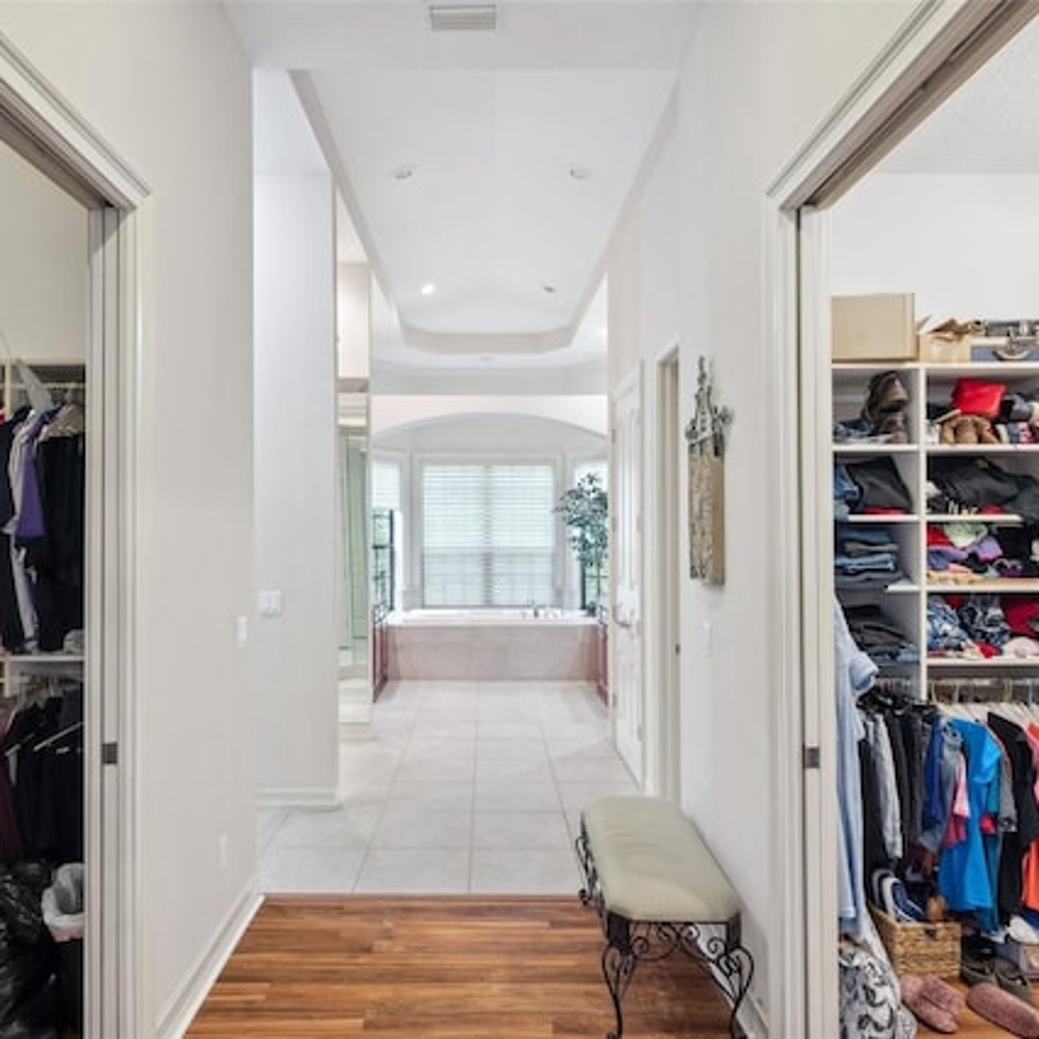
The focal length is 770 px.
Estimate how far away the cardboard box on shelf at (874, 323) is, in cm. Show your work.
Edge pixels: (830, 326), (917, 326)
Real size ≈ 31.3 cm
Apparent size = 917 - 830 = 87 px
Depth = focal length * real size / apparent size = 770 * 31.3 / 87 = 277.0 cm
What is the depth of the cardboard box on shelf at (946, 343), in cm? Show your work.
Edge pixels: (917, 340), (973, 340)
Real size ≈ 20.2 cm
Apparent size = 973 - 917 = 56 px
Depth = focal length * real size / apparent size = 770 * 20.2 / 56 = 277.8 cm
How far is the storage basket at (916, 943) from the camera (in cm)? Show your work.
Edge pixels: (872, 919), (962, 934)
Real size ≈ 30.2 cm
Apparent size = sqrt((962 - 872)^2 + (934 - 919)^2) = 91 px
Depth = focal length * real size / apparent size = 770 * 30.2 / 91 = 255.5 cm
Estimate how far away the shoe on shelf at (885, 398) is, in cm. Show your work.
Edge pixels: (885, 371), (885, 416)
Real size ≈ 16.4 cm
Apparent size = 416 - 371 = 45 px
Depth = focal length * real size / apparent size = 770 * 16.4 / 45 = 280.6 cm
